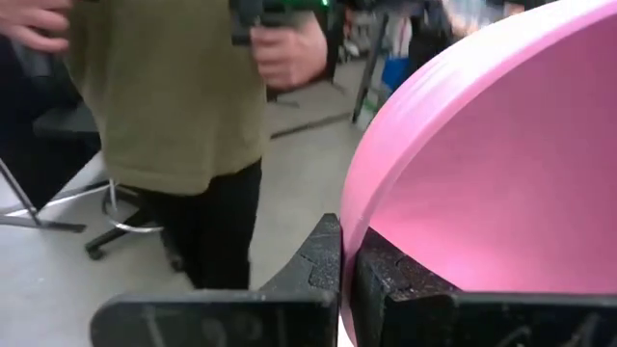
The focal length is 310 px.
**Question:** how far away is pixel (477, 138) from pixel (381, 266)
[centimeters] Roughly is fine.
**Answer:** Just about 9 cm.

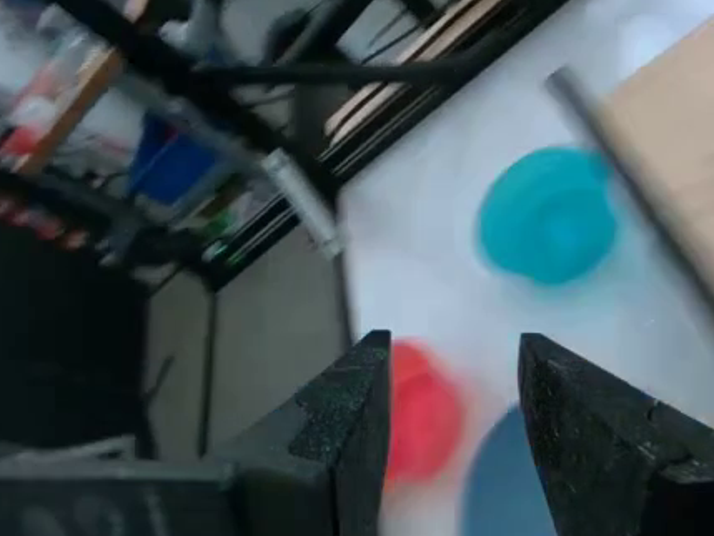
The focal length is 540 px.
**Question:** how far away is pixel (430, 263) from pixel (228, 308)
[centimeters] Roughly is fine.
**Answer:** Just about 224 cm.

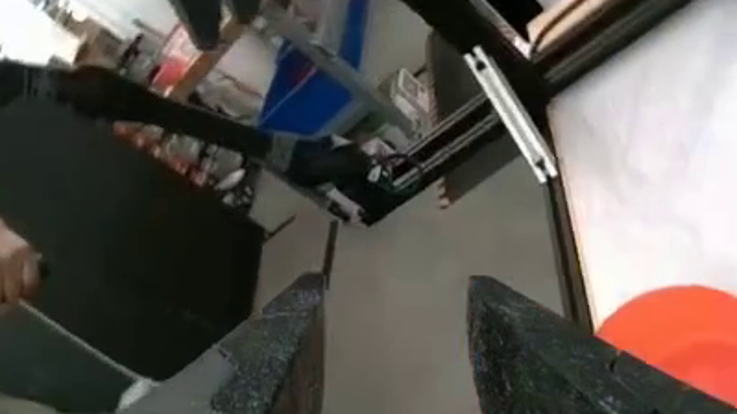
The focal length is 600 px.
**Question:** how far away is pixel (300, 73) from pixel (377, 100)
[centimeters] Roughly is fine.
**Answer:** Just about 64 cm.

